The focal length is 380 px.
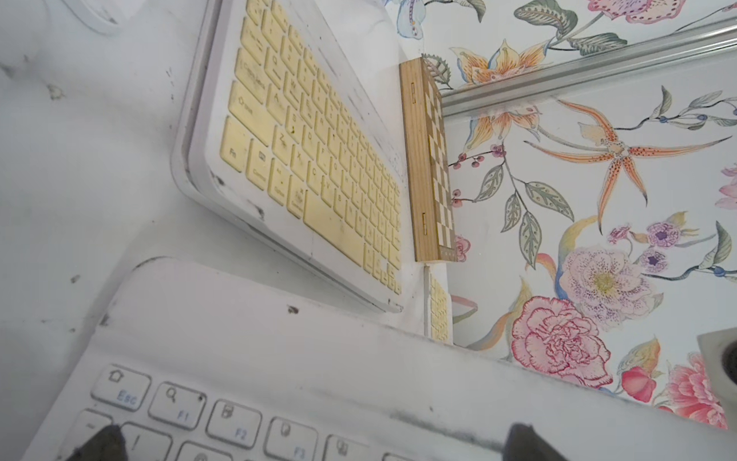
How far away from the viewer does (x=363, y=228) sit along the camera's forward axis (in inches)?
10.98

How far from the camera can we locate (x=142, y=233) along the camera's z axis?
0.411 ft

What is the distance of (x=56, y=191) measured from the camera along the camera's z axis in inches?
3.93

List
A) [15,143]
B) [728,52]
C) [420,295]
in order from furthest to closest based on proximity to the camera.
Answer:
[728,52] → [420,295] → [15,143]

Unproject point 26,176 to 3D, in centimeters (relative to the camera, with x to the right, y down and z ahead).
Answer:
(-9.3, -1.4, 9.3)

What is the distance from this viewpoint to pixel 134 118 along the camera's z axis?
0.127 metres

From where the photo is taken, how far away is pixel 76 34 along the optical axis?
11.0 cm

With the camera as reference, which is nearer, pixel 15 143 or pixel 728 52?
pixel 15 143

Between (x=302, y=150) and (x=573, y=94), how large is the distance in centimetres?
65.9

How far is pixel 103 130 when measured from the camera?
0.115 meters

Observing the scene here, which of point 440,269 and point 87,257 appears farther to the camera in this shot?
point 440,269

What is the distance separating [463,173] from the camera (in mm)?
756

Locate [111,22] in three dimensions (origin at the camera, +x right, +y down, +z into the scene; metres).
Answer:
(-0.086, -0.065, 0.118)

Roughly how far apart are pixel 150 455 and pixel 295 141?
147 millimetres

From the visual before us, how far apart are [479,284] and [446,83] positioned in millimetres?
346

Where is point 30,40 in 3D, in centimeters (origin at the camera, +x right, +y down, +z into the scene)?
(-9.6, -5.0, 9.7)

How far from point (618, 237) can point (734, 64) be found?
283 mm

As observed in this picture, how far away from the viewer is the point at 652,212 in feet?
2.116

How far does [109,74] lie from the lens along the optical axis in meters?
0.119

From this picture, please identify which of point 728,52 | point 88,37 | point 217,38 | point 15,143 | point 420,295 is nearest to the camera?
point 15,143

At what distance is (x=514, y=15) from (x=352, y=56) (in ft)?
1.205

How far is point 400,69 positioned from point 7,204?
18.73 inches

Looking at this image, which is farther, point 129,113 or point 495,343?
point 495,343
